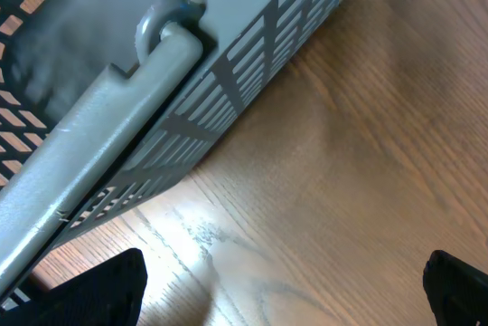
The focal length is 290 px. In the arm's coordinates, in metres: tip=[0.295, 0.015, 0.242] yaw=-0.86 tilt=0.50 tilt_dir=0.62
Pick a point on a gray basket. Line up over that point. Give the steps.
Gray basket: at (67, 196)
Spot straight below the gripper: (270, 201)
Gap right in the image ≈ -0.056 m
Gap up in the image ≈ 0.024 m
Image right, in the arm's axes = (cos(yaw), sin(yaw)) = (cos(-0.86), sin(-0.86)) = (0.652, -0.758)
Image up, in the arm's axes = (-sin(yaw), cos(yaw)) = (0.758, 0.652)
Move = gap right × image right + gap up × image up = -0.056 × (0.652, -0.758) + 0.024 × (0.758, 0.652) = (-0.018, 0.058) m
Goal = tip + move = (0.295, 0.015) + (-0.018, 0.058) = (0.277, 0.073) m
Length of the move = √((-0.018)² + 0.058²) = 0.061 m
Lined up already (within 0.02 m)? 0.061 ≥ 0.02, so no
